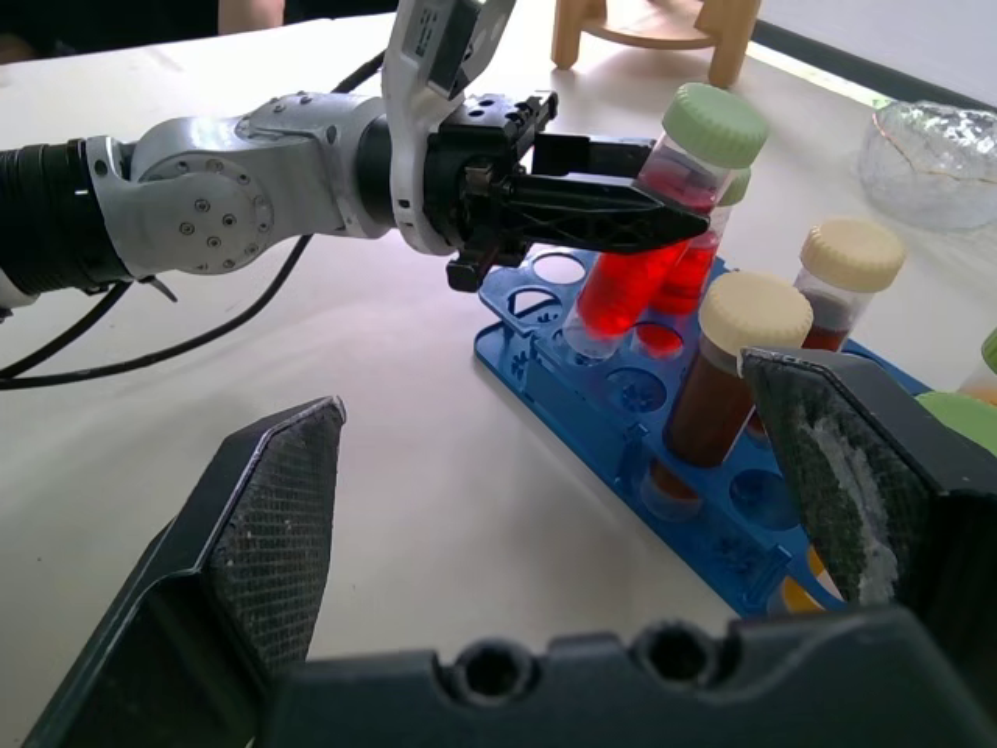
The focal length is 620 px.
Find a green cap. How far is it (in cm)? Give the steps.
Pixel: (714, 120)
Edge pixels: (670, 104), (759, 149)
Span in pixels = √((759 − 670)² + (149 − 104)²) = 100 px
True span ≈ 3.4 cm
Depth = focal length × true span ÷ span in pixels = 620 × 3.4 ÷ 100 = 21.1 cm
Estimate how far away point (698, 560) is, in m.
0.24
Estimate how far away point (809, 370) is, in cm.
8.2
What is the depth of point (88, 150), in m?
0.23
